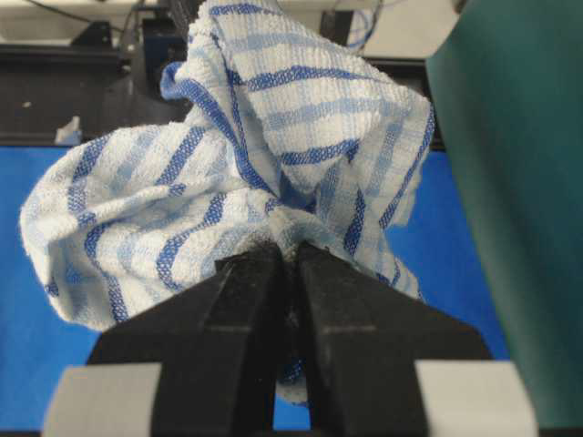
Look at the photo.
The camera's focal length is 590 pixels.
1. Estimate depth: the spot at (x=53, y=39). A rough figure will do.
87 cm or so.
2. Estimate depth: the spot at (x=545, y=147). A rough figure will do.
57 cm or so.
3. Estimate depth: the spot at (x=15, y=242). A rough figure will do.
61 cm or so.
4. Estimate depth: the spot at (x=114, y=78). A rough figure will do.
77 cm or so.
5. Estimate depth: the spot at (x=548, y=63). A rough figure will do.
56 cm or so.
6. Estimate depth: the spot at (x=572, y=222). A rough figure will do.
53 cm or so.
